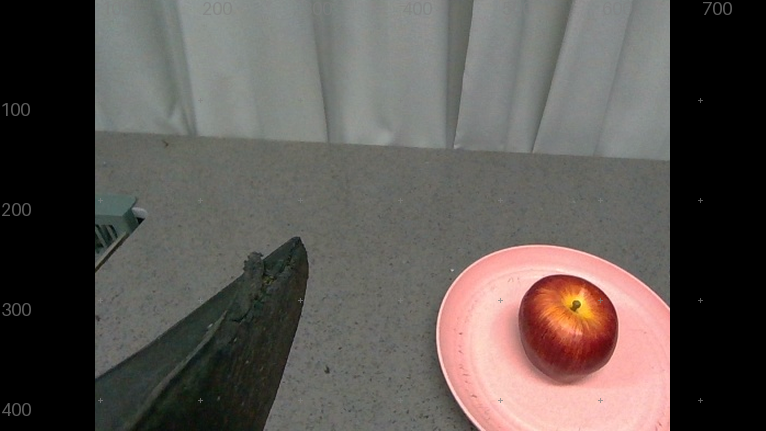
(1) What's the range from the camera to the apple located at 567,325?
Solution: 33.6 centimetres
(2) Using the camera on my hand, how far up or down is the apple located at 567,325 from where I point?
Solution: 20.2 centimetres down
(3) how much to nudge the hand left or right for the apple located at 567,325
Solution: 8.4 centimetres right
